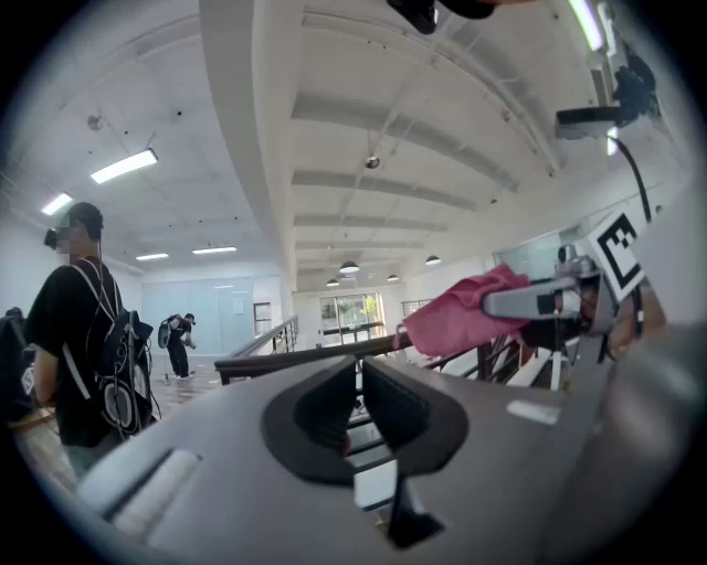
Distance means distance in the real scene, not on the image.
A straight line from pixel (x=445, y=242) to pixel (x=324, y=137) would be 5.79 meters long.
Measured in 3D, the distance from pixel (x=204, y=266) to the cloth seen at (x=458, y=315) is 6.15 meters.
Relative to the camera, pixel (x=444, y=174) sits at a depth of 3.26 meters.
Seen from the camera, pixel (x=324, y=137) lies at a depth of 2.13 meters.
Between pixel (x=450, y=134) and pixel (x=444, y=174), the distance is 1.25 meters.
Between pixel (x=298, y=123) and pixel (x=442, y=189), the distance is 3.73 meters.
